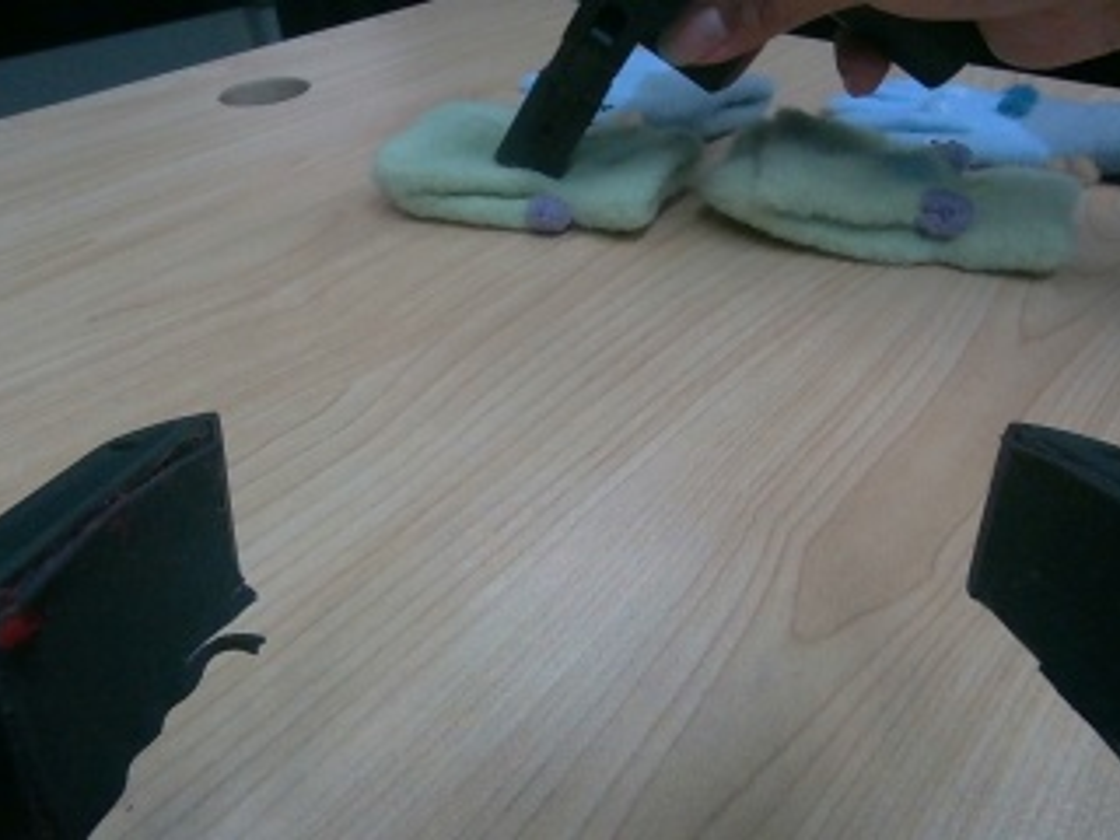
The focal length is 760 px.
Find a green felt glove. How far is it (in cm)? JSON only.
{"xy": [855, 197], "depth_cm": 23.9}
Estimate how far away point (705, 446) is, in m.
0.18
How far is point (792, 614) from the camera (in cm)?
14.7
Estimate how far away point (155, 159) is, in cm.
35.0
